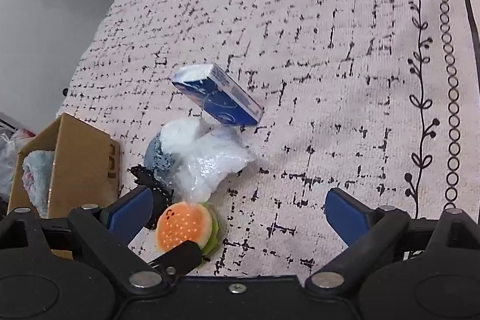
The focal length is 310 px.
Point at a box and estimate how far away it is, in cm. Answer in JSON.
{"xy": [206, 84], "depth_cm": 24.8}
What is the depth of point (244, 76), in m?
0.322
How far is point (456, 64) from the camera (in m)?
0.210
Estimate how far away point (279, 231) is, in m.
0.229
